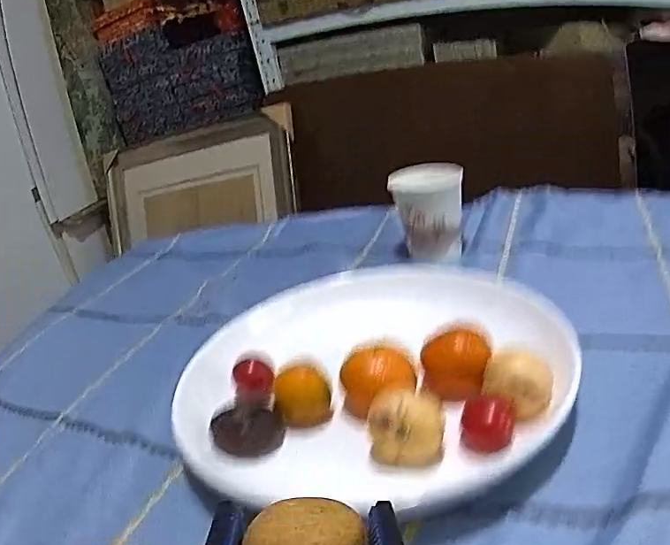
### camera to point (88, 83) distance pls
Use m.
1.615

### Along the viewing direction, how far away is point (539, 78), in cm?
117.5

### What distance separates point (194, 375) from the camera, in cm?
35.8

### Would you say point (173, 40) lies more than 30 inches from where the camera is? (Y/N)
Y.

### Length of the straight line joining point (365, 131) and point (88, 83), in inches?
37.7

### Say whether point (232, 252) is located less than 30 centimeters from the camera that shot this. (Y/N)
N.

